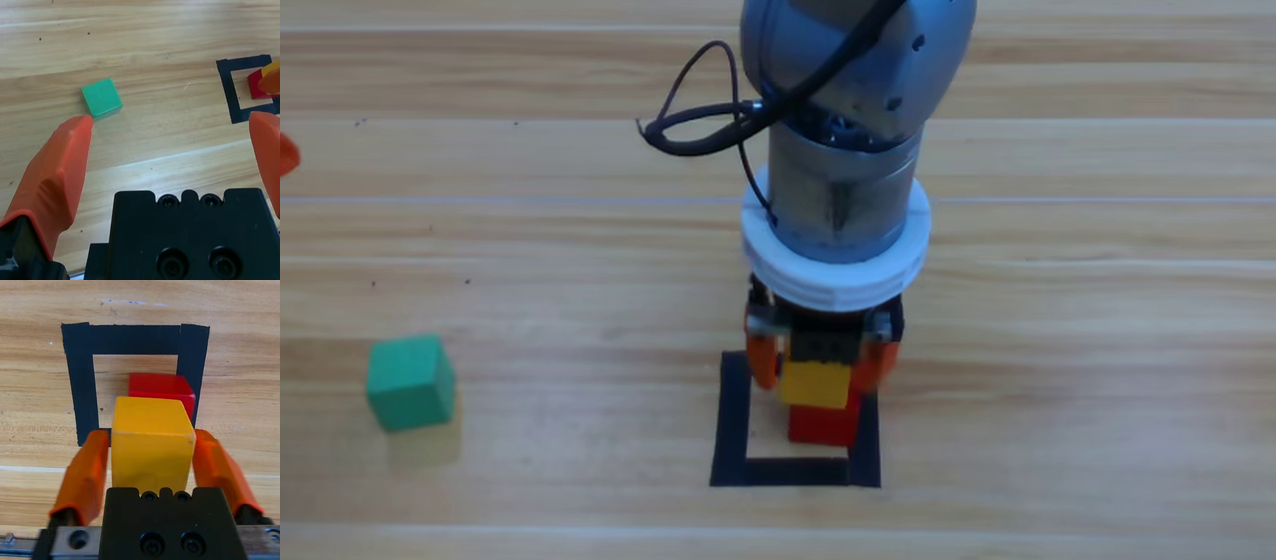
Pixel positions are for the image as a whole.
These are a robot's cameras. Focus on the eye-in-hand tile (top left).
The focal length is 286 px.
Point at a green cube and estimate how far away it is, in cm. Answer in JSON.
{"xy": [100, 98], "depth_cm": 35.4}
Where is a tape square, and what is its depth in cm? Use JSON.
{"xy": [233, 95], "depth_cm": 44.5}
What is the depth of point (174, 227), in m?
0.07
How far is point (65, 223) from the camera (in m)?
0.10
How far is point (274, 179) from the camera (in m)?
0.11
